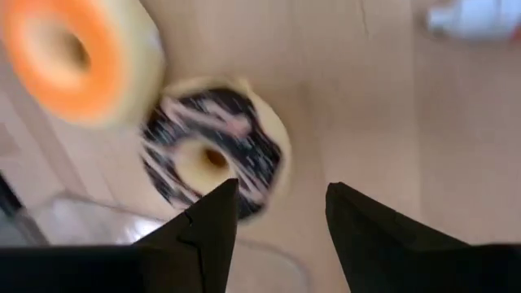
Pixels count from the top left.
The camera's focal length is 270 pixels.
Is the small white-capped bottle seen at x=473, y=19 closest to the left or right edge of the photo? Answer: right
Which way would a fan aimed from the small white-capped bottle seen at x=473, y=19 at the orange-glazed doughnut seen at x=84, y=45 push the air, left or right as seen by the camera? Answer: left
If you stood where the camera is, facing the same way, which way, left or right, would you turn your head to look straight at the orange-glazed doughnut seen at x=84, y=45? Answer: left
